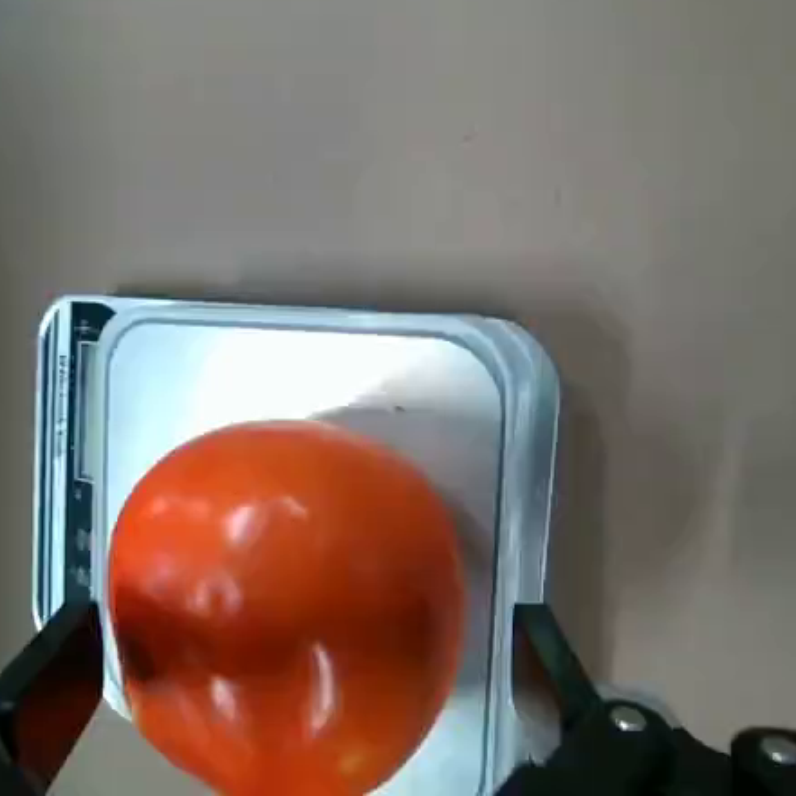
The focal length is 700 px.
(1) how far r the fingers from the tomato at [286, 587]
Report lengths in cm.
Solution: Distance from the claw tips to the tomato at [286, 587] is estimated at 2.3 centimetres.
